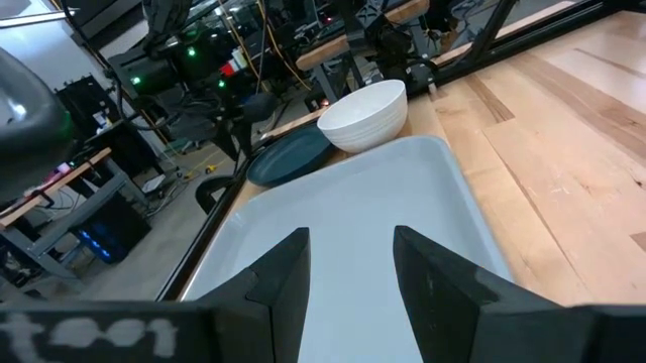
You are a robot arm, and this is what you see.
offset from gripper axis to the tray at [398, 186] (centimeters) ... right: 8.3 / down: 9.0
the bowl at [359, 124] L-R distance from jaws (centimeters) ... right: 3.8
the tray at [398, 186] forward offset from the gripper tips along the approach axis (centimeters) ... 29.9
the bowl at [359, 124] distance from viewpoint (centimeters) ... 47.3
